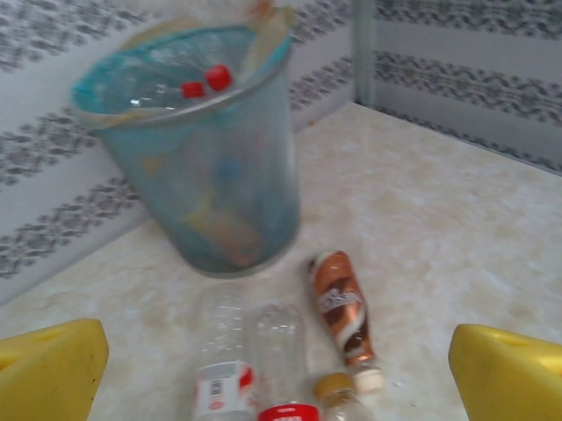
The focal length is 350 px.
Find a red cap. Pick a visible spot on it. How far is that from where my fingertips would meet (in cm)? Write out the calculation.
Where the fingertips would meet: at (278, 339), depth ≈ 9.4 cm
Red cap: at (217, 74), depth ≈ 41.7 cm
Ahead = object depth - fingertip depth = 41.7 - 9.4 = 32.3 cm
Right of the fingertips ≈ -7.1 cm
Down from the fingertips ≈ -20.2 cm
Distance = √(ahead² + right² + down²) = √(32.3² + (-7.1)² + (-20.2)²) = 38.8 cm
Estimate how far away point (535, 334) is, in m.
0.383
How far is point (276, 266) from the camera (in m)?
0.521
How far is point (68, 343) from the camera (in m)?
0.078
